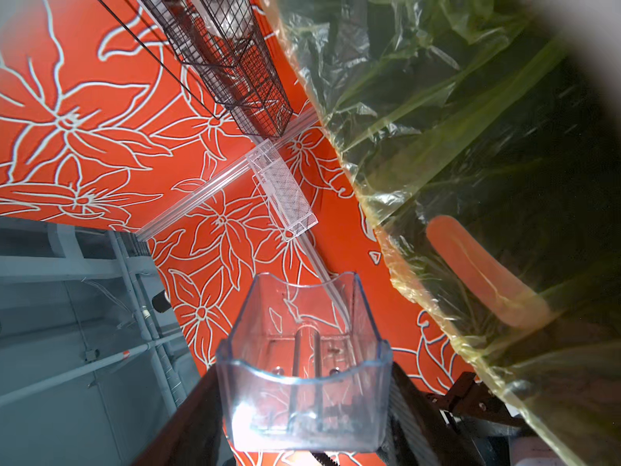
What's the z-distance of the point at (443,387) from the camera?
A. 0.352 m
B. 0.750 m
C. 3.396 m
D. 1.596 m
B
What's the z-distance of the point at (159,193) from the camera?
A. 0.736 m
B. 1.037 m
A
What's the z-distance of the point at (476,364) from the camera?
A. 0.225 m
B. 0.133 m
B
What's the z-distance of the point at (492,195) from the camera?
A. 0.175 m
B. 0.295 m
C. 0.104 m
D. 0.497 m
A
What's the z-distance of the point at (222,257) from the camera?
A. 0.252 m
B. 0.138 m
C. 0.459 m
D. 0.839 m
D
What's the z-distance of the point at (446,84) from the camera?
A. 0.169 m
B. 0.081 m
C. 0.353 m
A
